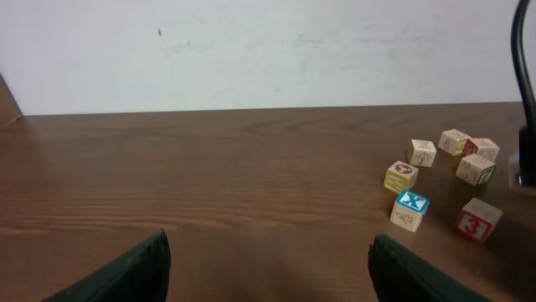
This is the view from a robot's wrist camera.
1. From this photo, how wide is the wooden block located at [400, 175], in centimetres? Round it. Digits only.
4
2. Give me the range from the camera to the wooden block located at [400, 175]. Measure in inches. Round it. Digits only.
14
